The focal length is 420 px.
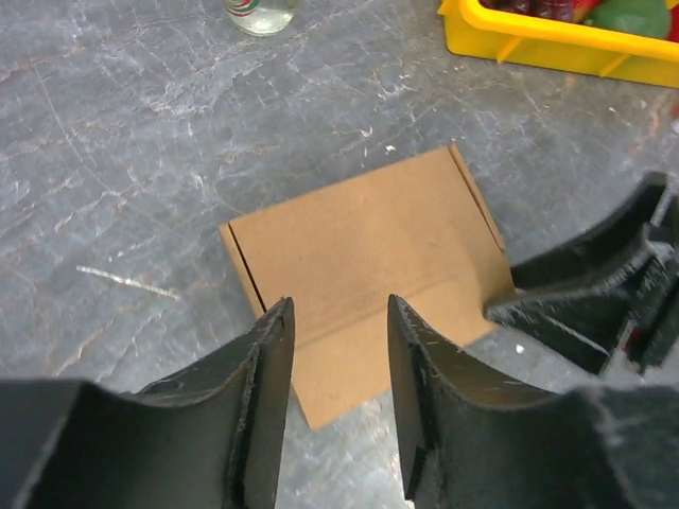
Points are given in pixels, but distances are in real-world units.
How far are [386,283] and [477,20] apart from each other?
239 mm

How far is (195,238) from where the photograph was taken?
304mm

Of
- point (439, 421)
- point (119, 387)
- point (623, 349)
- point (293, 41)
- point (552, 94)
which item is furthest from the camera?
point (552, 94)

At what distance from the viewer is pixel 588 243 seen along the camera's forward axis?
274 mm

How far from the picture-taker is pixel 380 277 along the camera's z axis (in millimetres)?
271

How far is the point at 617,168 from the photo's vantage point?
0.425 meters

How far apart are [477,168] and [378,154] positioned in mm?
96

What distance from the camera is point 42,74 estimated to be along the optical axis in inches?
11.89

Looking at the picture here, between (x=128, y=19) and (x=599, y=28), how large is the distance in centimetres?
43.3

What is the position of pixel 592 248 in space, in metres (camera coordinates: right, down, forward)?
(0.164, -0.005, 0.274)

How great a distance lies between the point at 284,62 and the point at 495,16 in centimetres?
18.0

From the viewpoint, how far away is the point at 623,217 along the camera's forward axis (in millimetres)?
255

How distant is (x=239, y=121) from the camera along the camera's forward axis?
0.332 metres

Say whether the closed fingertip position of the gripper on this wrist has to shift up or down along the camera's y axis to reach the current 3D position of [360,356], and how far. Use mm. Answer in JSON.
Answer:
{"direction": "down", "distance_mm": 43}

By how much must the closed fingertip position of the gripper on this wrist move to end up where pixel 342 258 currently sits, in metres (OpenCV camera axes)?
(0.000, -0.018, 0.119)

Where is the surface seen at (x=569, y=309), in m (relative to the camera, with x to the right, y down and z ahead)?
(0.135, 0.033, 0.251)

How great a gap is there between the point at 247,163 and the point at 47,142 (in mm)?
140

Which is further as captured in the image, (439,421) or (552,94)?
(552,94)

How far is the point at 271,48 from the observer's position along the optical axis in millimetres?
354

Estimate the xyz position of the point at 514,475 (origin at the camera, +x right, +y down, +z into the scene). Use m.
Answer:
(0.019, 0.025, 0.047)

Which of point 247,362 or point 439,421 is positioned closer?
point 439,421

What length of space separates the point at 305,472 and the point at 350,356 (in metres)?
0.099

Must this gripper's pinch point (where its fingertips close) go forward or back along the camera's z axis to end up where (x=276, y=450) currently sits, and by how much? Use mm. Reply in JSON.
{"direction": "back", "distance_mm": 42}

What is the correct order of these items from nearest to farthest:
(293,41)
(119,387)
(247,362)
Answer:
(247,362) → (119,387) → (293,41)

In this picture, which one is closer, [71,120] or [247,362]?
[247,362]

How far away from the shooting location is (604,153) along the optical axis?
424 millimetres

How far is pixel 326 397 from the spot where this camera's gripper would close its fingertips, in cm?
12.0
